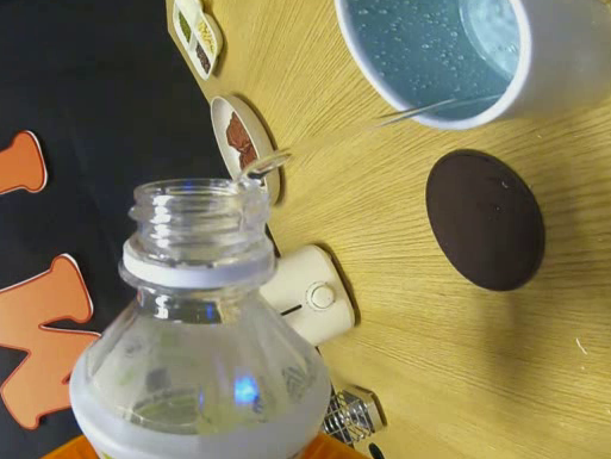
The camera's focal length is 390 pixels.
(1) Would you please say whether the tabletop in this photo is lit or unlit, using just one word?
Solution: Lit
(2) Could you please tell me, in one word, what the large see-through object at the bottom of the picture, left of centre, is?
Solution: Bottle
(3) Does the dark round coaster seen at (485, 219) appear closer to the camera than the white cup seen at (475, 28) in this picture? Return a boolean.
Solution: False
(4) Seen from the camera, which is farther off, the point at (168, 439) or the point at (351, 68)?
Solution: point at (351, 68)
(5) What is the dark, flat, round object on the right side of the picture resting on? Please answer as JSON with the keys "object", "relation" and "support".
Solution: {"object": "dark round disc", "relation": "on", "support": "wood-grain tabletop"}
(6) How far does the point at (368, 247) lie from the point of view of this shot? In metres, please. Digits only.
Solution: 0.368
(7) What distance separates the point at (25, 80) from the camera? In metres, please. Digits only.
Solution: 0.650
